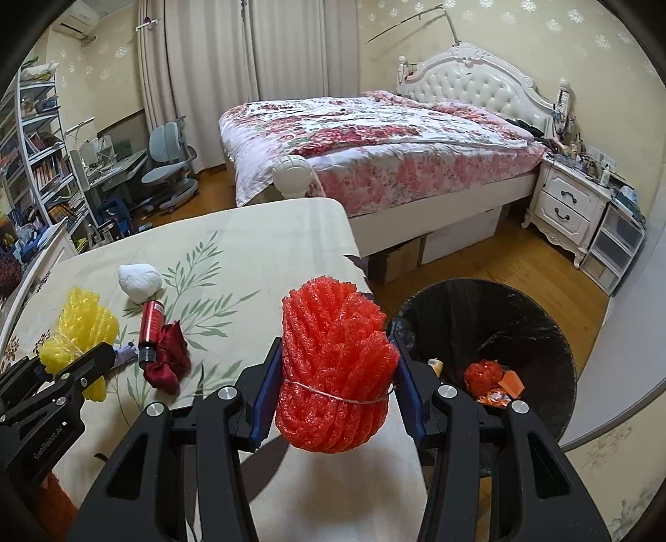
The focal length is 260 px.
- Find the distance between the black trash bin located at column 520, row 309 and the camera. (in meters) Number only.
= 0.312
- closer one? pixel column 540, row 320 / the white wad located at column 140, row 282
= white wad located at column 140, row 282
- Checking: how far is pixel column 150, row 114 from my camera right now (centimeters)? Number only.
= 165.6
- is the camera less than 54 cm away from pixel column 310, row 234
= yep
